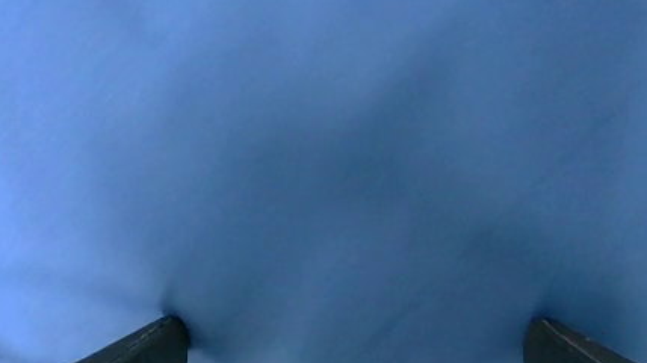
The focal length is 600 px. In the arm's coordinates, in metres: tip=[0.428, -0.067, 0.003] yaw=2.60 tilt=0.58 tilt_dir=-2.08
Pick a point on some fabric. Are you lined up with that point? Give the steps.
Fabric: at (357, 129)
Spot straight below the gripper: (344, 322)
Gap right in the picture ≈ 0.003 m
Gap up in the picture ≈ 0.048 m
Picture right, in the arm's axes = (cos(yaw), sin(yaw)) = (cos(2.60), sin(2.60)) = (-0.857, 0.516)
Picture up, in the arm's axes = (-sin(yaw), cos(yaw)) = (-0.516, -0.857)
Move = gap right · picture right + gap up · picture up = 0.003 · (-0.857, 0.516) + 0.048 · (-0.516, -0.857) = (-0.027, -0.040) m
New position = tip + move = (0.428, -0.067) + (-0.027, -0.040) = (0.401, -0.107) m
Length of the move = √((-0.027)² + (-0.040)²) = 0.048 m
Lined up (within 0.02 m)? 0.048 ≥ 0.02, so no
